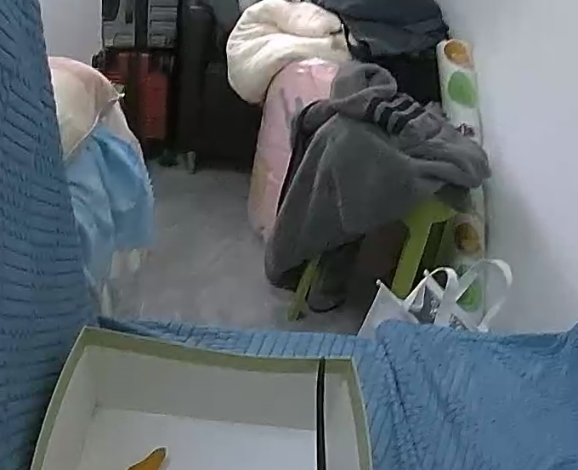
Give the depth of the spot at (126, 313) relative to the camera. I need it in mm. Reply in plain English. In this image, the depth of the spot at (126, 313) is roughly 1195 mm.
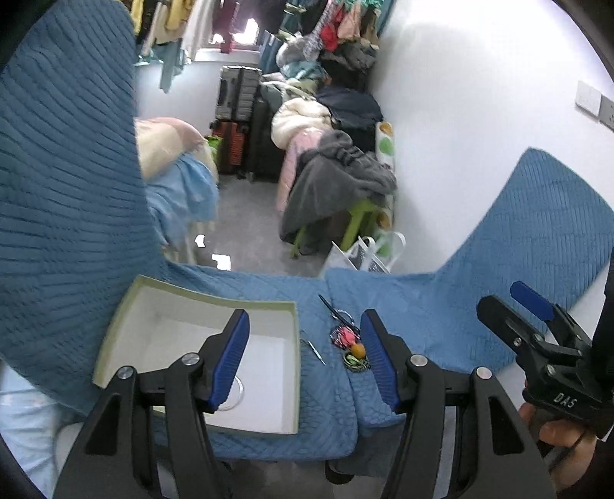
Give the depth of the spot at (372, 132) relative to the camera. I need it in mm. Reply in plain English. In this image, the depth of the spot at (372, 132) is roughly 1077 mm.
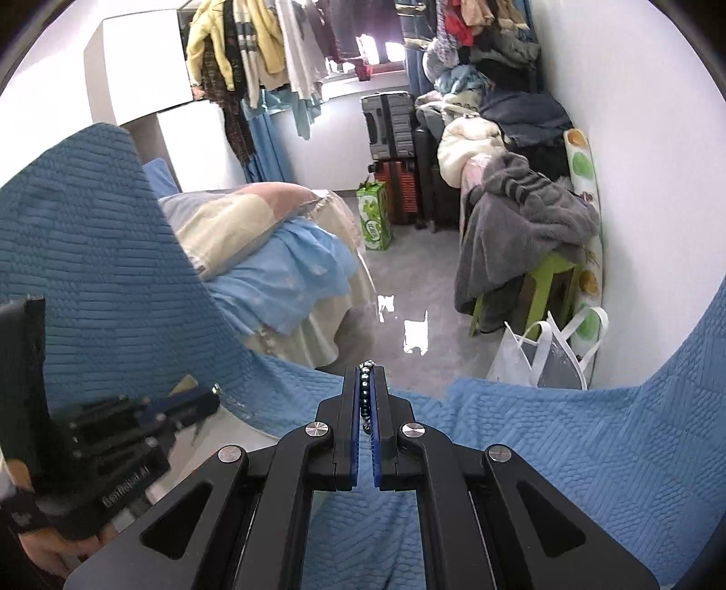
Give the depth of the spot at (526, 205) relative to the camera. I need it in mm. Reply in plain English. In this image, the depth of the spot at (526, 205) is roughly 552 mm.
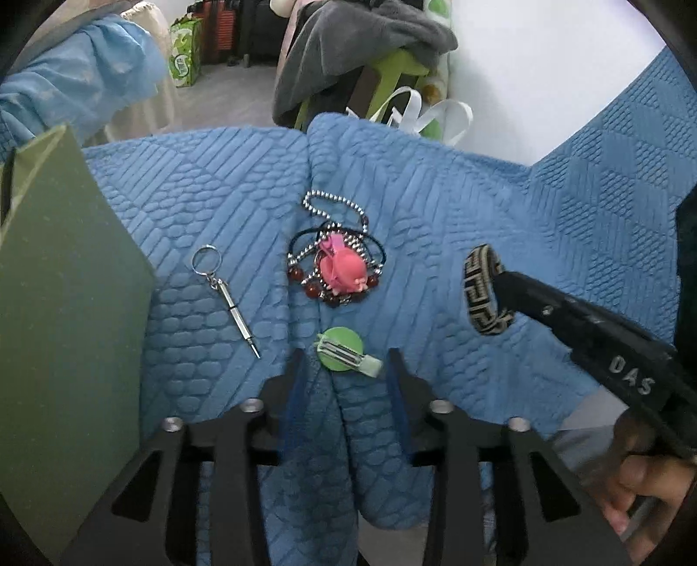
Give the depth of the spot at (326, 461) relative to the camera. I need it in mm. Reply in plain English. In this image, the depth of the spot at (326, 461) is roughly 117 mm.
